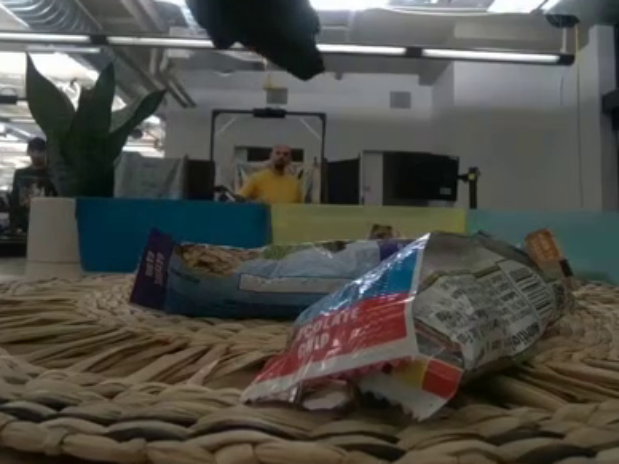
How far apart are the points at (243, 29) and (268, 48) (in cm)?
1.6
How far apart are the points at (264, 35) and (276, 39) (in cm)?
0.6
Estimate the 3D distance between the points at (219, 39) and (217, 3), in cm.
5.8
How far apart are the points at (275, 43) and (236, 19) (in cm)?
2.3
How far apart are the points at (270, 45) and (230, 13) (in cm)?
2.6
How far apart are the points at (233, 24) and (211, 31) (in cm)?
5.7
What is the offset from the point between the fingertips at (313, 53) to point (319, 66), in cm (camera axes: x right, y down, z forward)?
0.3, 0.2, 1.3
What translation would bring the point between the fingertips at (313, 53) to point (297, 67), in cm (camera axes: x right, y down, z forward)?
-0.7, 0.2, 1.4
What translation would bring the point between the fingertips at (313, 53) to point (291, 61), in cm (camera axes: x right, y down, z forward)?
-0.9, 0.0, 1.5
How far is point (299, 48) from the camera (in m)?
0.219
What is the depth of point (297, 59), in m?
0.218
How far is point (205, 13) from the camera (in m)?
0.238
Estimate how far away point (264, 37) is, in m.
0.223
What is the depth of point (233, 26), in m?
0.228
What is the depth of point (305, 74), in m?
0.216
